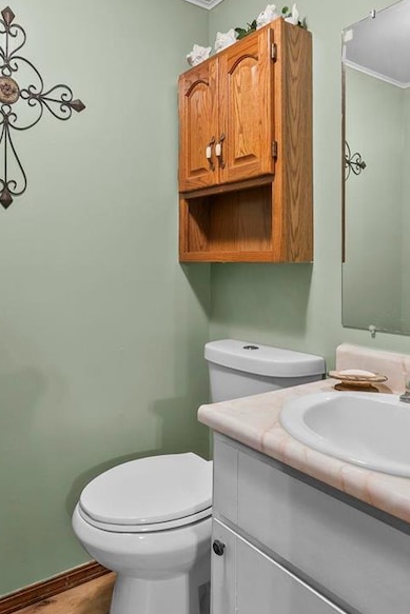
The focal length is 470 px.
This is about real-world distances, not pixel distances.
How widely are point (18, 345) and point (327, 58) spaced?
58.9 inches

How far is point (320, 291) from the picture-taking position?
176 centimetres

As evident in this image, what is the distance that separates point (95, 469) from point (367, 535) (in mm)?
1296

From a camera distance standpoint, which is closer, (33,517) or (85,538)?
(85,538)

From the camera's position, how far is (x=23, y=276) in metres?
1.69

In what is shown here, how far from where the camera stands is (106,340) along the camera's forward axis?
1.92m

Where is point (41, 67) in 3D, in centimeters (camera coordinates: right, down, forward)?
(-61, -89, 167)

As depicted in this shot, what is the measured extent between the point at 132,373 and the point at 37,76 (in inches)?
48.2

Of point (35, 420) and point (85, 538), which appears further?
point (35, 420)

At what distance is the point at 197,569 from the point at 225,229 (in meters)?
1.30

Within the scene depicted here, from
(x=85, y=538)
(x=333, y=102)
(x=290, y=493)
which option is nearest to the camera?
(x=290, y=493)

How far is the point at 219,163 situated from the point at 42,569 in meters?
1.70

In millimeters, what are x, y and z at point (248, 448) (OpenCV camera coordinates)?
(96, 326, 1139)

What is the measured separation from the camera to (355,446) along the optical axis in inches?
50.6

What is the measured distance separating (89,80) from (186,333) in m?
1.14

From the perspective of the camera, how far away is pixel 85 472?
6.23ft

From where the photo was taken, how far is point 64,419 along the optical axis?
5.98 ft

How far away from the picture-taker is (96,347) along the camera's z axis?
6.20 ft

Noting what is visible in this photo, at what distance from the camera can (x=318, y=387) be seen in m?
1.50

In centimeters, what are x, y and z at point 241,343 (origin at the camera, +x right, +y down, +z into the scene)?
(15, 15, 201)

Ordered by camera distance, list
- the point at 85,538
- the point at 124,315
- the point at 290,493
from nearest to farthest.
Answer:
the point at 290,493 → the point at 85,538 → the point at 124,315

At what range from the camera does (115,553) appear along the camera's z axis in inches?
53.5

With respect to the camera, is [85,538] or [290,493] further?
[85,538]
